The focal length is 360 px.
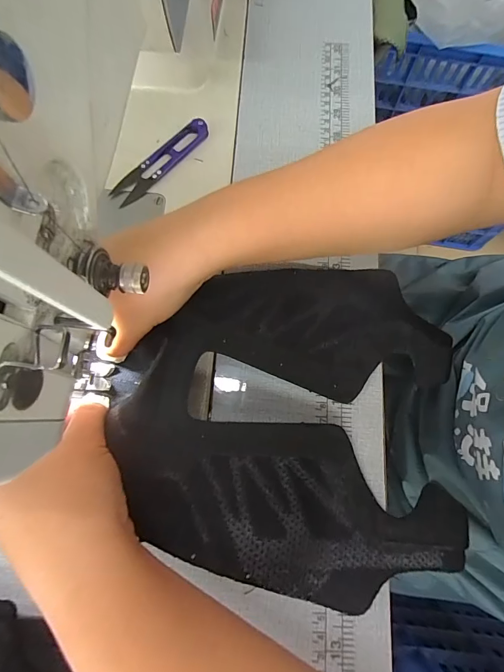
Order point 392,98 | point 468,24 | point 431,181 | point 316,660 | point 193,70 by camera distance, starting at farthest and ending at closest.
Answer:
point 392,98 > point 468,24 > point 193,70 > point 316,660 > point 431,181

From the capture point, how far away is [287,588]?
227 millimetres

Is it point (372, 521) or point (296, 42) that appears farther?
point (296, 42)

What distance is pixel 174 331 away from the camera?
0.773 ft

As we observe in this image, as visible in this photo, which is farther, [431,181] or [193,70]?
[193,70]

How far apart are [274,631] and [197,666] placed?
10.2cm

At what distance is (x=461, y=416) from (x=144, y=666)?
29.7 cm

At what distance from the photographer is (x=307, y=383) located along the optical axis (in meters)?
0.25

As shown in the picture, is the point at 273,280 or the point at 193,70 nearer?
the point at 273,280

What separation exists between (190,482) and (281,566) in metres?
0.08

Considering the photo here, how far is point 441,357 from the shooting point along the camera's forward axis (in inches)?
11.82

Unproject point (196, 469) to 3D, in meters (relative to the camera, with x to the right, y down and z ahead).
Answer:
(-0.033, 0.080, 0.224)

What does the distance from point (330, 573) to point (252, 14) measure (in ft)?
1.59

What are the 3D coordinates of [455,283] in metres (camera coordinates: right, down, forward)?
(0.256, -0.067, 0.440)

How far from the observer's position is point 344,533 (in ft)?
0.79

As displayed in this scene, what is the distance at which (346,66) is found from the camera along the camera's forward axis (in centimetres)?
32.8

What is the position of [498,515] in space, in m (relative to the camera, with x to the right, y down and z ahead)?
(0.179, 0.129, 0.261)

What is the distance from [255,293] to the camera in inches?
10.11

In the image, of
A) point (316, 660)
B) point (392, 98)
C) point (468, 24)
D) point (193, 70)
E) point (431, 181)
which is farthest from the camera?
point (392, 98)

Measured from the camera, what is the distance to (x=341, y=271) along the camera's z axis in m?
0.29

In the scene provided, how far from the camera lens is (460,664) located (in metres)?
0.46

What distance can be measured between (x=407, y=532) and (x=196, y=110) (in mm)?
384

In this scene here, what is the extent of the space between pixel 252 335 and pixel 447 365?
7.02 inches
